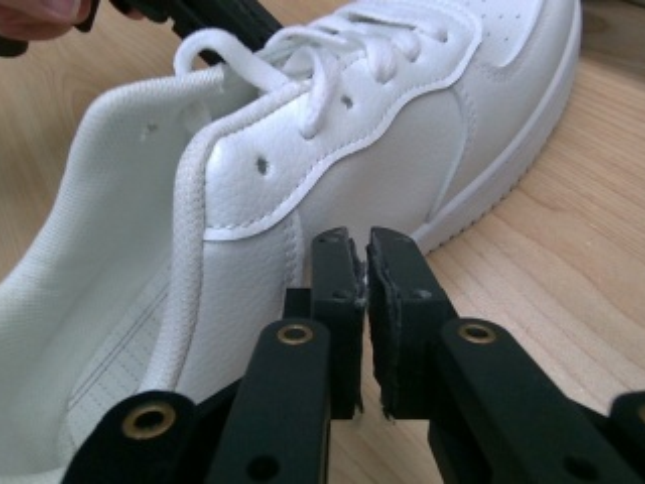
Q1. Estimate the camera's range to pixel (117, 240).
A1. Around 13 cm.

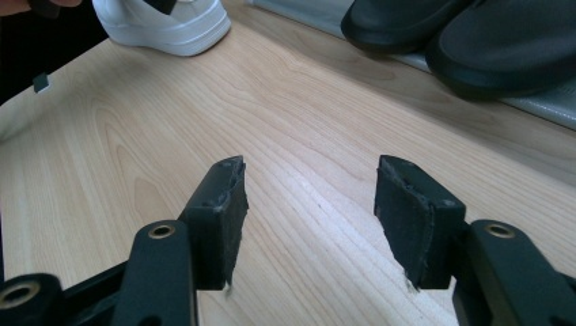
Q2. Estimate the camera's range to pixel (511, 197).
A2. Around 17 cm.

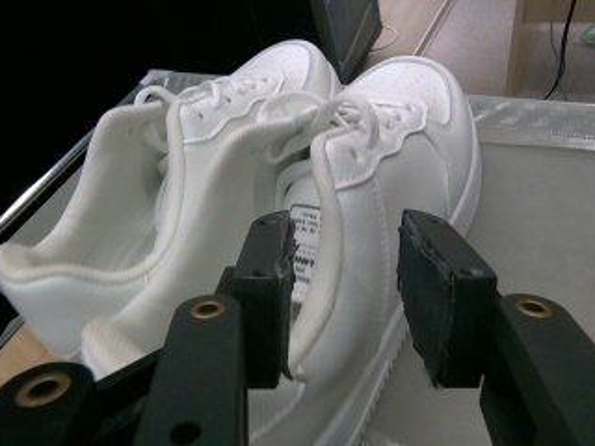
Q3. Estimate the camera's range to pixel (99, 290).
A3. Around 16 cm.

